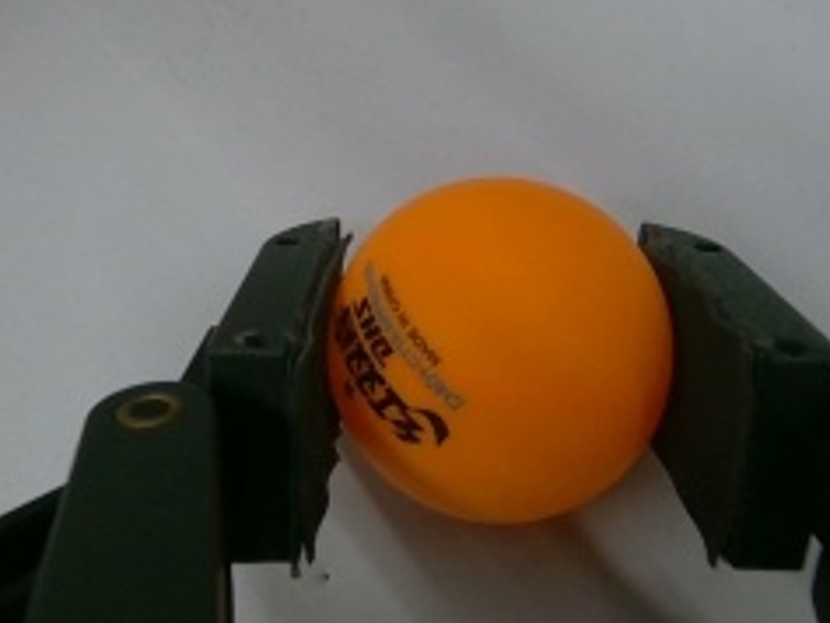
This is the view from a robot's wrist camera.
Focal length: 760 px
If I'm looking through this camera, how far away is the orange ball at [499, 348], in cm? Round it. Approx. 6 centimetres
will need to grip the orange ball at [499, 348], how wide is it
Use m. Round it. Approx. 0.03 metres
